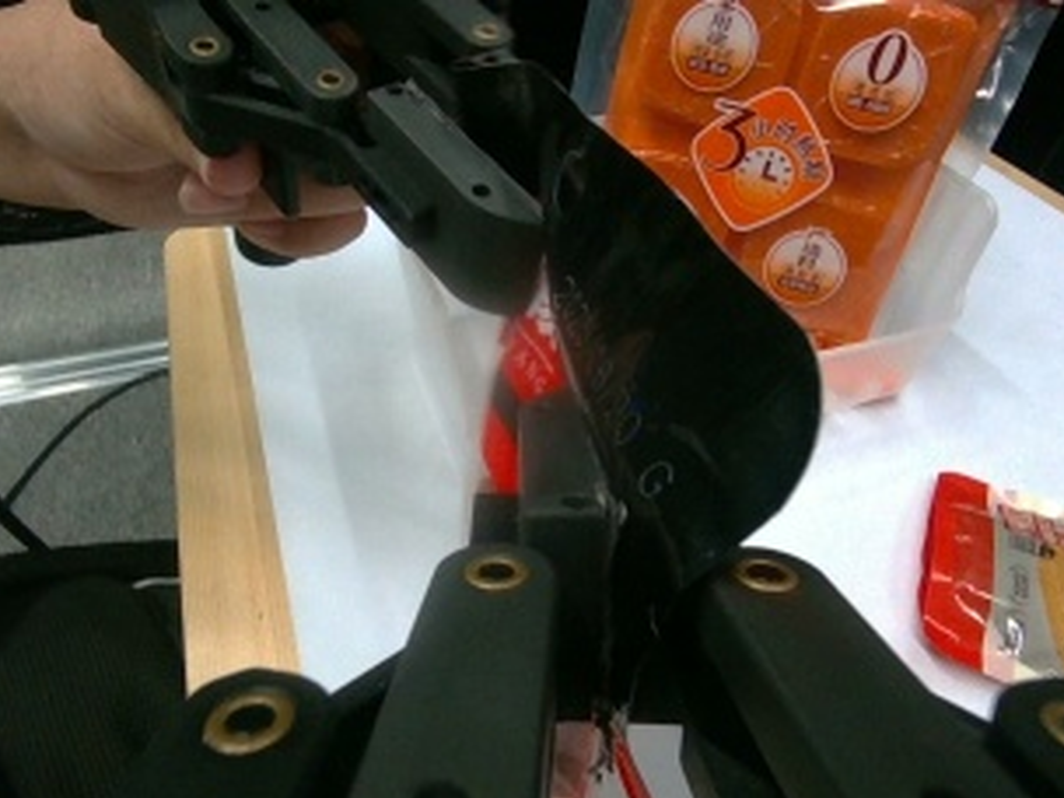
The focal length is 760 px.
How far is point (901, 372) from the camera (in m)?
0.34
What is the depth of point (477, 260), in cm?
12.5
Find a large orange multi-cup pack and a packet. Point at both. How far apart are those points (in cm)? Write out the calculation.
Large orange multi-cup pack: pixel (792, 99), depth ≈ 31.9 cm
Packet: pixel (1058, 596), depth ≈ 26.3 cm
Difference in the image plane ≈ 20.9 cm
Depth difference = 31.9 − 26.3 = 5.6 cm
Total distance = √(difference in the image plane² + depth difference²) = √(20.9² + 5.6²) = 21.6 cm
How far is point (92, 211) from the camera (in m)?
0.25
